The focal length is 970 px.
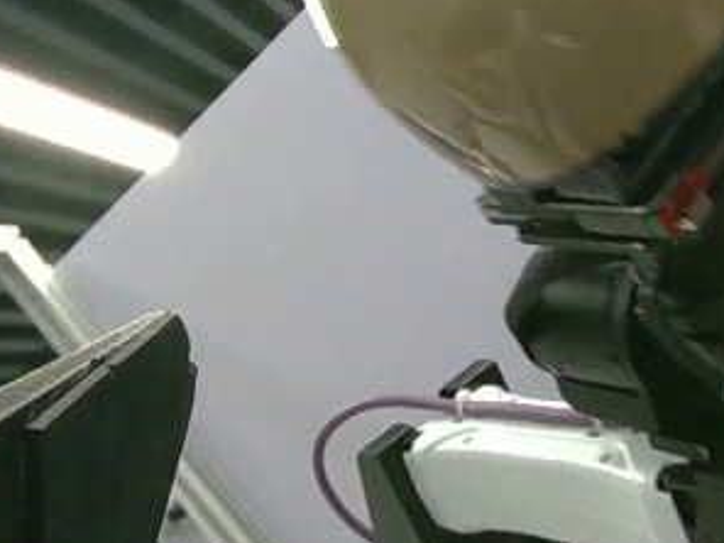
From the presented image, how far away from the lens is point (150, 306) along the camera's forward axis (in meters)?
1.00

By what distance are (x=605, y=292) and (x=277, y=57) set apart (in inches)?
26.99

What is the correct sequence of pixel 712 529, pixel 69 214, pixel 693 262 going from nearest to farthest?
pixel 693 262 < pixel 712 529 < pixel 69 214

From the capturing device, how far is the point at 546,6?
0.13m

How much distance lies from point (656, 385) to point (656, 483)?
0.04 metres

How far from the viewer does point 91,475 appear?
0.11 m

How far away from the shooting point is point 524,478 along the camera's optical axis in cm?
42.6

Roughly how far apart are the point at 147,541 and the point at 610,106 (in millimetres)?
89

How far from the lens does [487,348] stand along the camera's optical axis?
86.5 centimetres

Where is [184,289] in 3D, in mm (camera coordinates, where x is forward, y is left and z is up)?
(987, 172, -17)

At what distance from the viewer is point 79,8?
2.62 meters

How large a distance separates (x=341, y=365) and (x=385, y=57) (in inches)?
30.60

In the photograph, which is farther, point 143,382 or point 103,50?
point 103,50

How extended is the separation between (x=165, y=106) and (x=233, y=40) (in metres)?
0.30

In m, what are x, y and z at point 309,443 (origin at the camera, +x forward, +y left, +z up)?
(0.937, 0.047, -0.162)

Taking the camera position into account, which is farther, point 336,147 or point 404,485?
point 336,147

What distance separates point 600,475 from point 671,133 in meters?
0.19

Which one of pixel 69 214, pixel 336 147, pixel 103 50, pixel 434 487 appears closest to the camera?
pixel 434 487

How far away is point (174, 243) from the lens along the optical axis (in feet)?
3.25

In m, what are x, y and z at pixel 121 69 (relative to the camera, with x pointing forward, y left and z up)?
(2.910, 0.697, 0.594)

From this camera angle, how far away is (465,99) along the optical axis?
15.0 cm

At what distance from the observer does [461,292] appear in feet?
2.86

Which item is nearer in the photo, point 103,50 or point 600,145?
point 600,145
